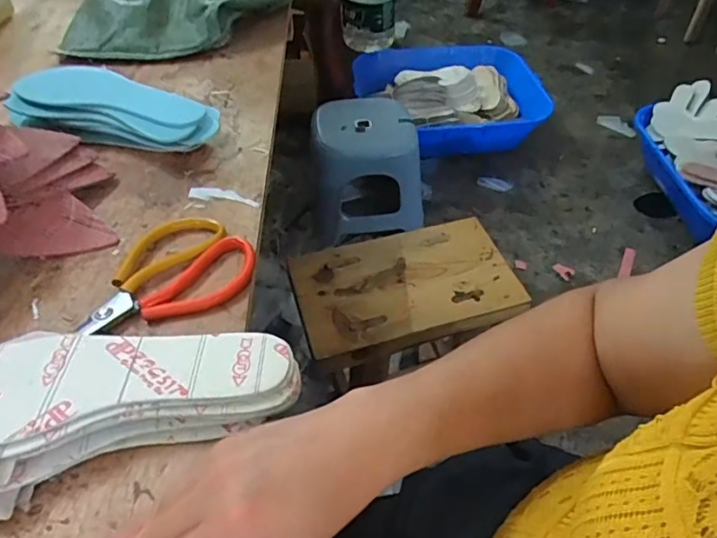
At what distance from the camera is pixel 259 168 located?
57.3 centimetres

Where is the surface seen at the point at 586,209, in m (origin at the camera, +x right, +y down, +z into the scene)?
(0.683, -0.180, 1.588)

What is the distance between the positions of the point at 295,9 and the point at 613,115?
1.181 m

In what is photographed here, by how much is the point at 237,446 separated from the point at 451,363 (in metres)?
0.142

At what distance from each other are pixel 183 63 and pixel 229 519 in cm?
62.3

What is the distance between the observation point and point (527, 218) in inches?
62.03

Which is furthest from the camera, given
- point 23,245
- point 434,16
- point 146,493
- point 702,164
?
point 434,16

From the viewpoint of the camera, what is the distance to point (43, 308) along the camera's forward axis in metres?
0.449

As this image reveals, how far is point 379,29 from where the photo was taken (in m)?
2.228

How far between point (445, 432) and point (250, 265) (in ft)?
0.769

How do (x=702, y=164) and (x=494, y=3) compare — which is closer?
(x=702, y=164)

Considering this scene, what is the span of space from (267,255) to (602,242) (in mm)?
912

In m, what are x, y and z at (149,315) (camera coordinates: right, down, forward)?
(-0.163, 0.036, 0.435)

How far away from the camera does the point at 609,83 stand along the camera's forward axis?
6.729ft

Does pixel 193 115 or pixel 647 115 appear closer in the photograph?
pixel 193 115

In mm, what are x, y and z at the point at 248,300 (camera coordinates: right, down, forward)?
(-89, 25, 451)

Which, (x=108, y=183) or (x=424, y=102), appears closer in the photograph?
(x=108, y=183)

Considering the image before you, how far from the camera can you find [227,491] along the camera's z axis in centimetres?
26.6

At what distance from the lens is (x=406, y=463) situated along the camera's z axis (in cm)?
30.5

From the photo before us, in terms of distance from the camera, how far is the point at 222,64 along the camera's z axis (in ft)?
2.379

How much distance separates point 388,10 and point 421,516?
216.6 centimetres

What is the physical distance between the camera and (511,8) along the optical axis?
2471 millimetres

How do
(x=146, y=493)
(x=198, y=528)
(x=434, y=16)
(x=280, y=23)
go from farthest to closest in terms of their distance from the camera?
(x=434, y=16) > (x=280, y=23) > (x=146, y=493) > (x=198, y=528)
